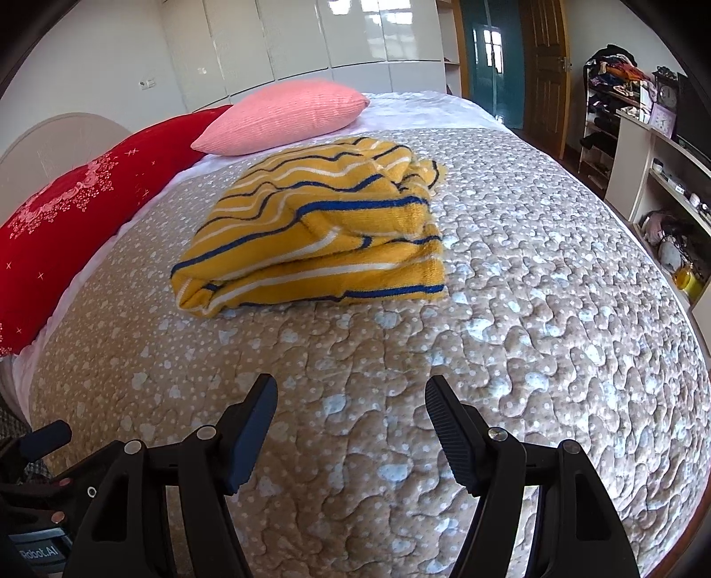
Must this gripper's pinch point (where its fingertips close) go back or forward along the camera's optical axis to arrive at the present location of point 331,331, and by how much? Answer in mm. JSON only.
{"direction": "forward", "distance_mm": 43}

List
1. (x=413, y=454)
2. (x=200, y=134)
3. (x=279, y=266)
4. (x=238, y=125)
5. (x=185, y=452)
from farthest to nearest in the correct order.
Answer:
(x=200, y=134)
(x=238, y=125)
(x=279, y=266)
(x=413, y=454)
(x=185, y=452)

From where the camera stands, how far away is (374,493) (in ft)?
0.349

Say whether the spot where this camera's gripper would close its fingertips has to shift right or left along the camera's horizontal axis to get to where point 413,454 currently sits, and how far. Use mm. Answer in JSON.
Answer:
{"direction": "right", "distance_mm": 29}

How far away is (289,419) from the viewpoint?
13.6 centimetres

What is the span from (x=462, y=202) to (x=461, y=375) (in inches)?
7.79

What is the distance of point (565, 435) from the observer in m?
0.097

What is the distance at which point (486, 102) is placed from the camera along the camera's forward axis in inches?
85.05

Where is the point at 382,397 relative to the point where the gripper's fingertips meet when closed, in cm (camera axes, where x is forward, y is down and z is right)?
(0.8, 1.2, 1.5)

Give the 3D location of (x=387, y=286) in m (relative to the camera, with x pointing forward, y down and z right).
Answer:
(0.168, -0.012, 0.022)

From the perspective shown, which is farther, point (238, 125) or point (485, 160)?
point (238, 125)

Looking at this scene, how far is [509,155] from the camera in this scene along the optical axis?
0.335m

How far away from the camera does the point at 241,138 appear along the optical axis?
0.502 meters

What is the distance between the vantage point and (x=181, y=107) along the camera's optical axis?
1.536 meters

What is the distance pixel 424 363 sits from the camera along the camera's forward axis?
0.145 m

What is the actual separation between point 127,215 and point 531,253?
77.6cm

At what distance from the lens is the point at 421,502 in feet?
0.329

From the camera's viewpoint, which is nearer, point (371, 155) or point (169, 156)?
point (371, 155)

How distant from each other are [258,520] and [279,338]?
11.5 centimetres

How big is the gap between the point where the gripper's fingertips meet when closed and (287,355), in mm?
54

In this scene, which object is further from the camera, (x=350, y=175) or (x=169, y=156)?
(x=169, y=156)

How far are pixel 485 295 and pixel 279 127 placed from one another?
1.845 ft

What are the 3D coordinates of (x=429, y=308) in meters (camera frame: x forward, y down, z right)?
(0.169, 0.002, 0.050)

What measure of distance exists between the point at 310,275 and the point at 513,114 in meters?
3.599

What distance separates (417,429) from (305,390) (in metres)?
0.065

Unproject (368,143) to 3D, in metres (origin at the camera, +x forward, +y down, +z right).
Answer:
(0.237, -0.160, 0.017)

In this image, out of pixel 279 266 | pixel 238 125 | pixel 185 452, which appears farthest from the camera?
pixel 238 125
